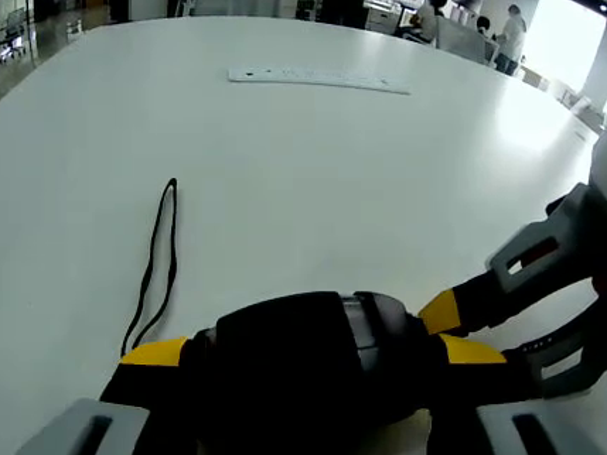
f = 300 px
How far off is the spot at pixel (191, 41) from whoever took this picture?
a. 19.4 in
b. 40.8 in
a. 19.4 in
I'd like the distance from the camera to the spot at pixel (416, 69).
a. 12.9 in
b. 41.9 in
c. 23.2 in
c. 23.2 in
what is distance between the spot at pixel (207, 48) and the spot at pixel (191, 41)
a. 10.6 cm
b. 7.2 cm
b. 7.2 cm
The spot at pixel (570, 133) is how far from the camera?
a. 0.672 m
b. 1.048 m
a. 0.672 m
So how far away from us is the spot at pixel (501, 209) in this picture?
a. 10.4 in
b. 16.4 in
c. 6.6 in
a. 10.4 in
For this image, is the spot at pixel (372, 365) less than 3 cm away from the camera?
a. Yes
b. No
b. No
